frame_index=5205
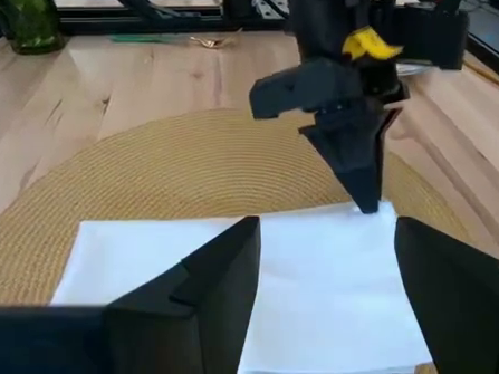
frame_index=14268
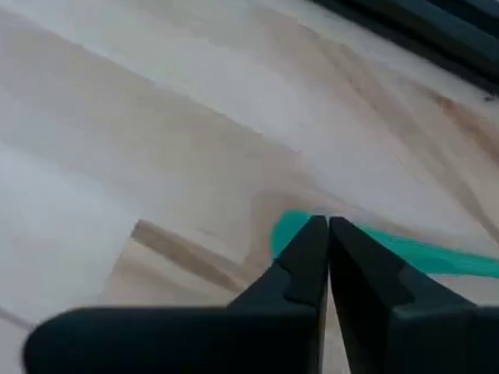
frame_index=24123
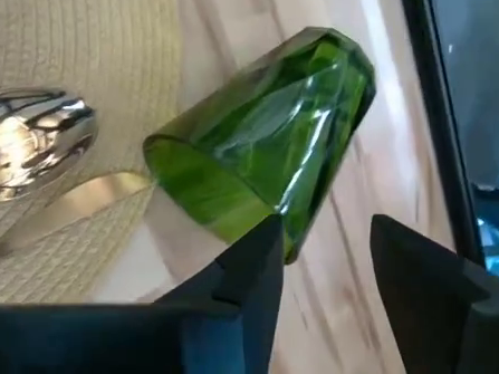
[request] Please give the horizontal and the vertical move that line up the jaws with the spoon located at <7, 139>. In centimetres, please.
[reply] 12.1 cm left, 1.9 cm up.
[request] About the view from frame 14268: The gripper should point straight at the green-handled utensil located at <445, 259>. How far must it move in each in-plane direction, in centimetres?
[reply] 4.3 cm right, 2.1 cm down.
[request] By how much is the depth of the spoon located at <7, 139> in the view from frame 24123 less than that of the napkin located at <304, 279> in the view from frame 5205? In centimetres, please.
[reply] 11.8 cm.
